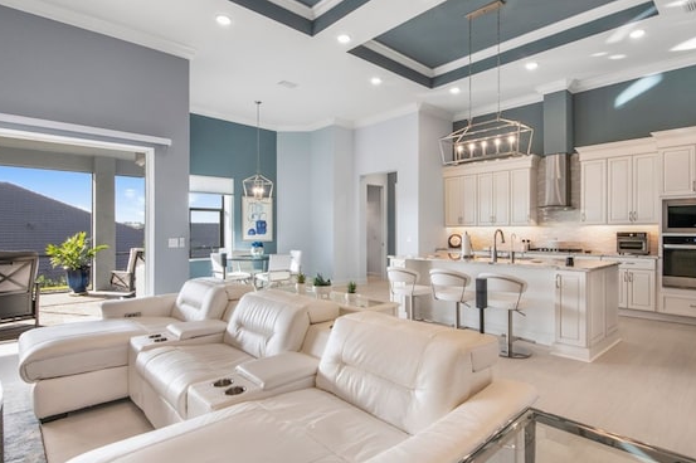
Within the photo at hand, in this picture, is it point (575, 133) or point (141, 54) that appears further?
point (575, 133)

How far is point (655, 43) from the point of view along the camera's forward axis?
476cm

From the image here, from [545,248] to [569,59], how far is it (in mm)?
3070

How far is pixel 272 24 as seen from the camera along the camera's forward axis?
448 centimetres

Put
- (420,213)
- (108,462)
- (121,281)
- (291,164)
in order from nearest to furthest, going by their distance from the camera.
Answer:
(108,462) < (121,281) < (420,213) < (291,164)

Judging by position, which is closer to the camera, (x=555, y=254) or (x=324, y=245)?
(x=555, y=254)

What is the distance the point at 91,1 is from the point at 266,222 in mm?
5141

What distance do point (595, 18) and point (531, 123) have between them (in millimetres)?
2389

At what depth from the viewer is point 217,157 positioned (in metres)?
8.03

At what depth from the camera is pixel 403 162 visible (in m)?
7.63

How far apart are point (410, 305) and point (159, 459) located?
3.73 metres

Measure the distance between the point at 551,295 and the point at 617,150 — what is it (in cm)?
317

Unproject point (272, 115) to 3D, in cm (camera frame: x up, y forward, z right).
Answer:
(247, 815, -159)

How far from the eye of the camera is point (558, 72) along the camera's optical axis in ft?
18.7

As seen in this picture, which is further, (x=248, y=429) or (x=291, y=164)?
(x=291, y=164)

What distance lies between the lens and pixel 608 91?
234 inches

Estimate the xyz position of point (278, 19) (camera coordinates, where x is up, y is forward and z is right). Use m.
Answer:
(2.45, 4.44, -0.79)

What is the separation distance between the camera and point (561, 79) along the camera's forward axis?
5.99 m

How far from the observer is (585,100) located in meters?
6.20

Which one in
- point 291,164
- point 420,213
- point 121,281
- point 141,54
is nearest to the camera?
point 141,54

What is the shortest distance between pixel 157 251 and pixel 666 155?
691 centimetres

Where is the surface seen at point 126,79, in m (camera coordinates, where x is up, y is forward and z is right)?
(1.75, 4.52, -2.56)

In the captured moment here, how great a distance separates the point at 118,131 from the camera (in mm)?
4433
